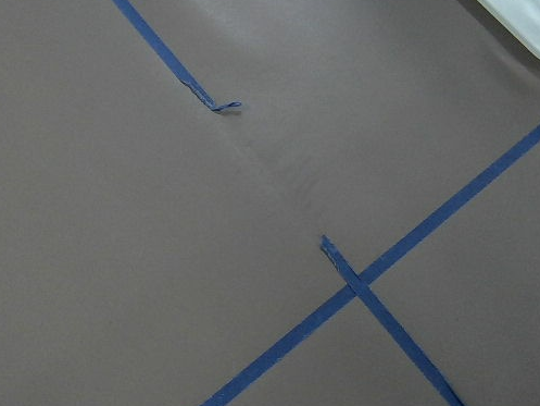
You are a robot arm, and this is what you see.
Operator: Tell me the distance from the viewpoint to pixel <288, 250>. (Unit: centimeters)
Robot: The camera is 35.5 centimeters from pixel <288, 250>.
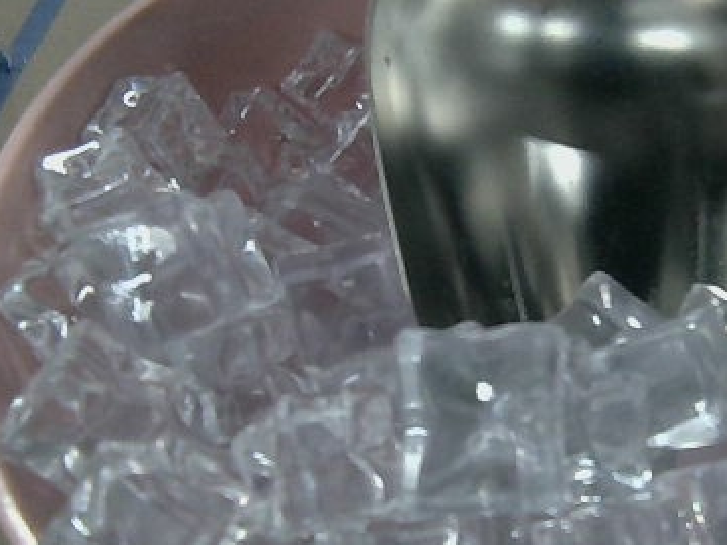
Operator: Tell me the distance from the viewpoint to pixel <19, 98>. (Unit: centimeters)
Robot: The camera is 33.9 centimeters from pixel <19, 98>.
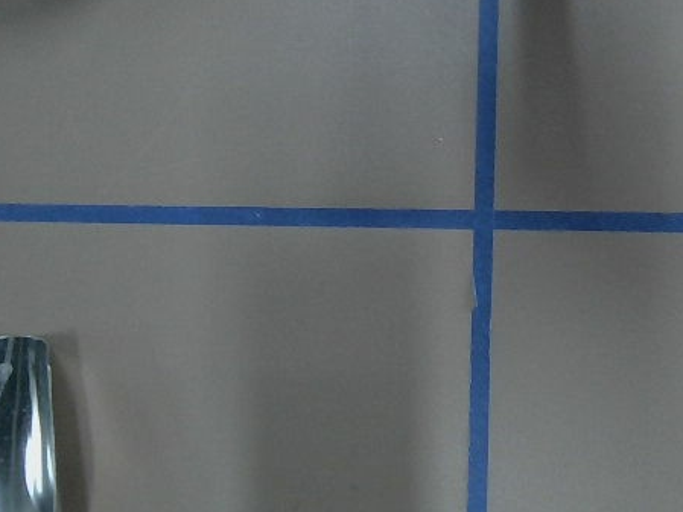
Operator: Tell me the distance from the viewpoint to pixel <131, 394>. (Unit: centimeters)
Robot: The camera is 38.8 centimeters from pixel <131, 394>.
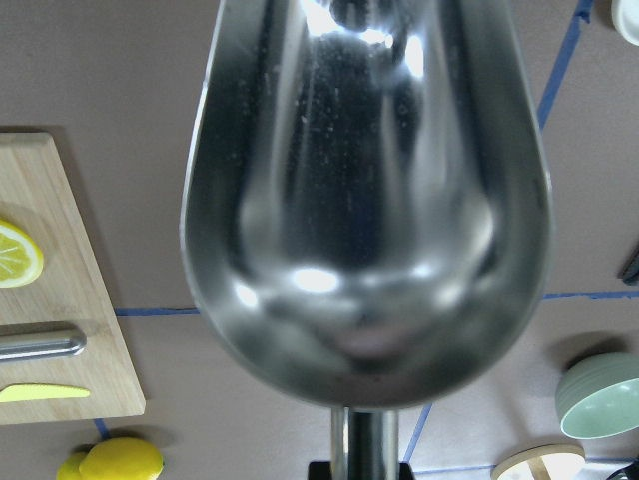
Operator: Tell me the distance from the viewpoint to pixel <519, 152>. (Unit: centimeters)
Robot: The camera is 11.3 centimeters from pixel <519, 152>.
